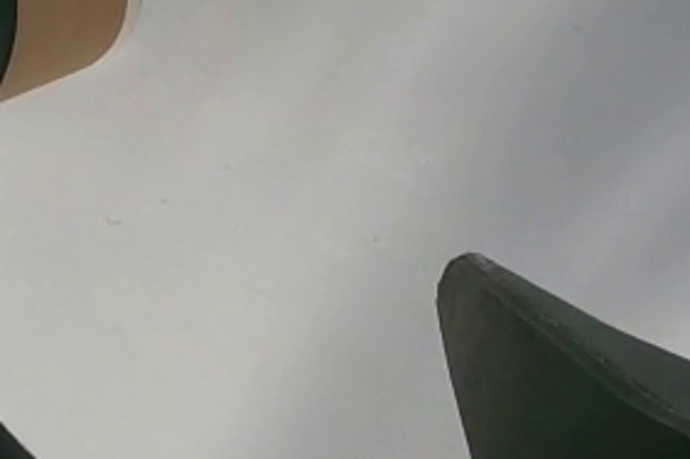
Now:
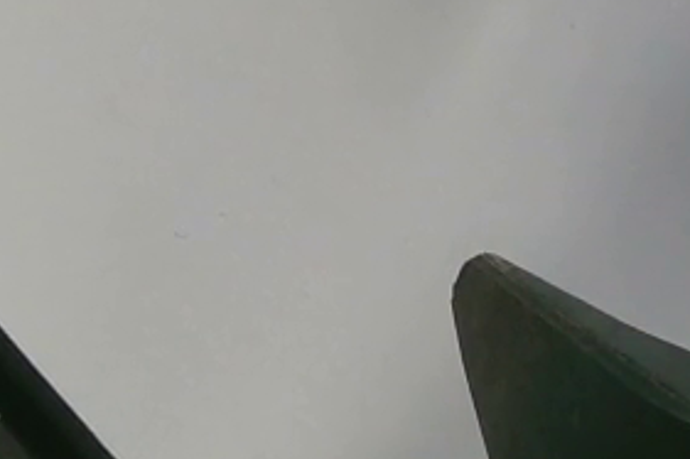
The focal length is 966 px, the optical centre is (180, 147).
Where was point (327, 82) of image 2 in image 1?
[288, 63]
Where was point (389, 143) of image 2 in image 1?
[355, 133]
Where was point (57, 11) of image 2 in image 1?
out of view
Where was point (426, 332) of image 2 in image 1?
[386, 330]
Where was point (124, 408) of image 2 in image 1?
[39, 399]
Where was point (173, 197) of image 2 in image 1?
[103, 178]
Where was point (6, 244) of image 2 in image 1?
out of view
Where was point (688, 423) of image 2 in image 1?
on the gripper
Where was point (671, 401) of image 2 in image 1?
on the gripper
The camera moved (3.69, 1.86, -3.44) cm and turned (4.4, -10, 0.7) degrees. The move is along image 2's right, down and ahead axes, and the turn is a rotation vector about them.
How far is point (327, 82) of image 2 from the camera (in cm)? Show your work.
In image 1: (288, 63)
Lens distortion: small
Corrected for the turn = (288, 63) rotated by (-4.4, 10, -0.7) degrees = (463, 134)
Disparity in x = 463 - 327 = 136 px
Pixels from centre = 463 - 180 = 283 px
Depth = (focal length × move right - pixels from centre × move ahead) / disparity = (966 × 3.69 - 283 × (-3.44)) / 136 = (3564.54 - (-973.52)) / 136 = 4538.06 / 136 = 33.4 cm
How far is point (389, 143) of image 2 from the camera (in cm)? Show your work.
In image 1: (355, 133)
Lens distortion: small
Corrected for the turn = (355, 133) rotated by (-4.4, 10, -0.7) degrees = (538, 205)
Disparity in x = 538 - 389 = 149 px
Pixels from centre = 538 - 180 = 358 px
Depth = (focal length × move right - pixels from centre × move ahead) / disparity = (966 × 3.69 - 358 × (-3.44)) / 149 = (3564.54 - (-1231.52)) / 149 = 4796.06 / 149 = 32.2 cm
